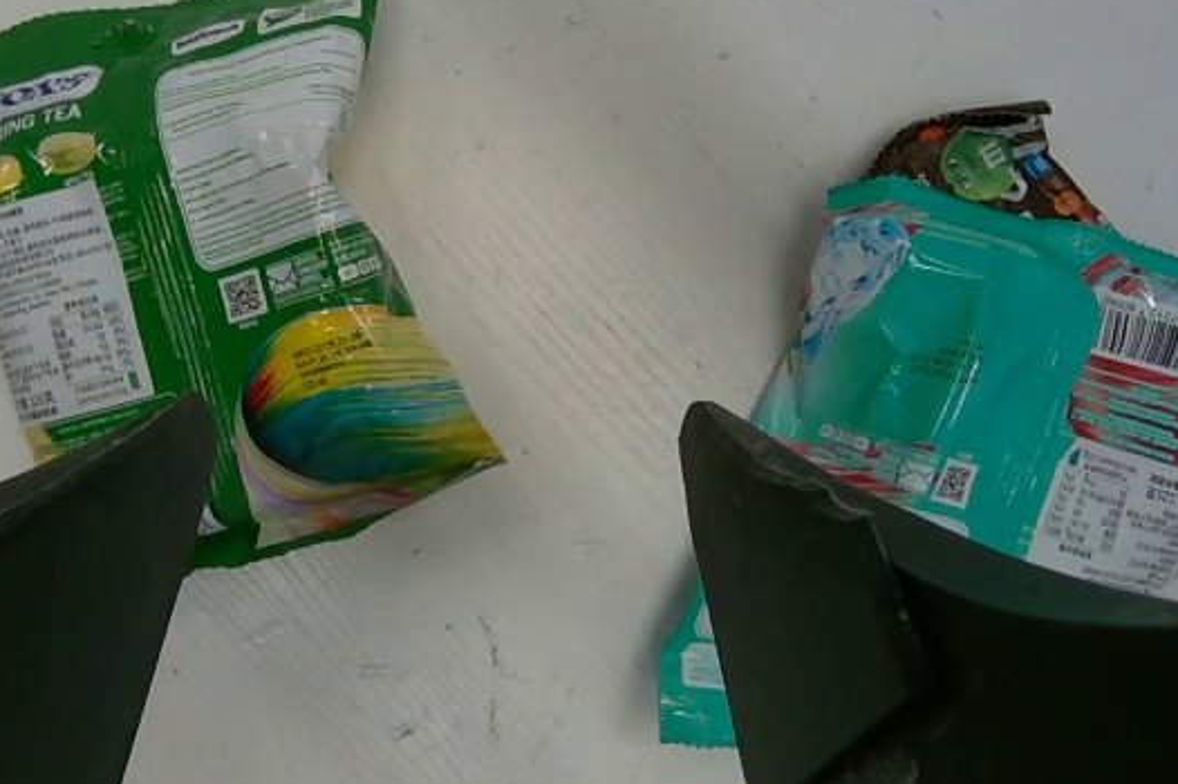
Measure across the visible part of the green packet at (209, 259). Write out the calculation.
Actual span ~ 16.2 cm
Opposite edges: (144, 8), (284, 550)
Span in the image = sqrt((284 - 144)**2 + (550 - 8)**2) = 560 px
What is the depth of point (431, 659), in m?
0.26
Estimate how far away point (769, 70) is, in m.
0.27
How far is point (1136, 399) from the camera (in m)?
0.23
